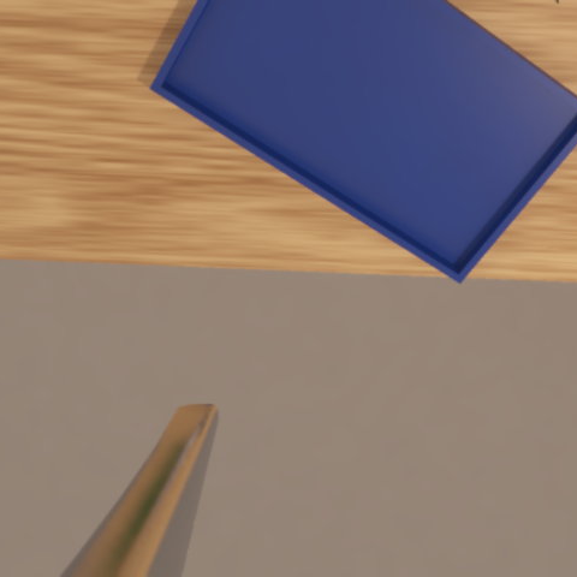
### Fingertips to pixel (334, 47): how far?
38.8 centimetres

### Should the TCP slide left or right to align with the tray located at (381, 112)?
Left

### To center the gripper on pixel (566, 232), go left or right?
Right

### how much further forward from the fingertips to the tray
38.0 centimetres

